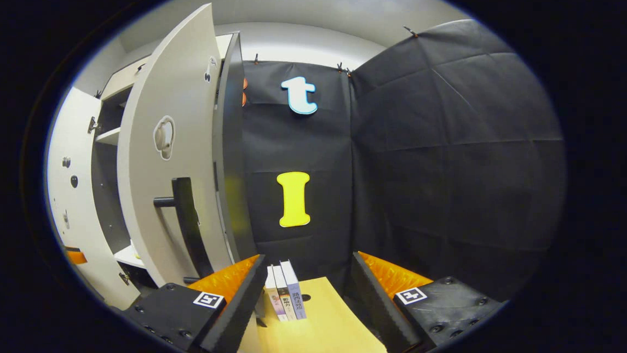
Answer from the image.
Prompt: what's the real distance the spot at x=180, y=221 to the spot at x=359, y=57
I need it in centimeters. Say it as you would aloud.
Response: one hundred forty-five centimetres

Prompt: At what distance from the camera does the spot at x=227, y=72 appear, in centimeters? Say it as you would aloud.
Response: thirty centimetres

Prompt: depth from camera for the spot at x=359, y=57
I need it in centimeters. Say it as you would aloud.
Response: ninety-eight centimetres

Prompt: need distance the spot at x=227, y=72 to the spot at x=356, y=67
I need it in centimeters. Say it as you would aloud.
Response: one hundred five centimetres

